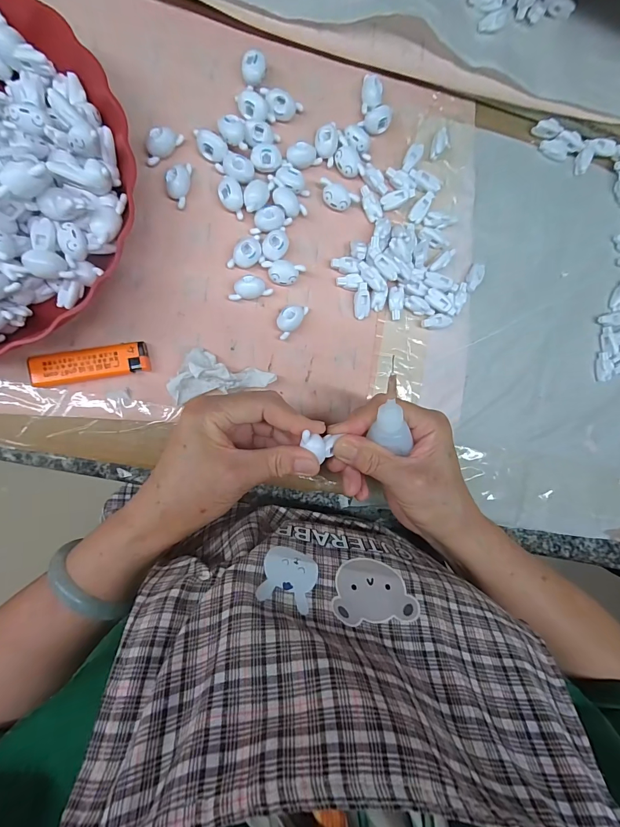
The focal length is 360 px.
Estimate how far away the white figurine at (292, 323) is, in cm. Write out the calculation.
Edges: (301, 306), (281, 340)
Actual size ~ 3.2 cm
Size in the image = sqrt((301 - 281)**2 + (340 - 306)**2) = 39 px
Distance = focal length * actual size / size in the image = 360 * 3.2 / 39 = 29.5 cm
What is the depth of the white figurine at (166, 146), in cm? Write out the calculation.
Edges: (156, 126), (156, 165)
Actual size ~ 3.0 cm
Size in the image = 165 - 126 = 39 px
Distance = focal length * actual size / size in the image = 360 * 3.0 / 39 = 27.7 cm
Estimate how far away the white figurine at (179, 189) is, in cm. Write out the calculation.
Edges: (184, 164), (179, 209)
Actual size ~ 3.5 cm
Size in the image = sqrt((184 - 179)**2 + (209 - 164)**2) = 45 px
Distance = focal length * actual size / size in the image = 360 * 3.5 / 45 = 28.0 cm
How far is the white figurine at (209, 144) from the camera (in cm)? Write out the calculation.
Edges: (211, 130), (211, 163)
Actual size ~ 2.5 cm
Size in the image = 163 - 130 = 33 px
Distance = focal length * actual size / size in the image = 360 * 2.5 / 33 = 27.3 cm
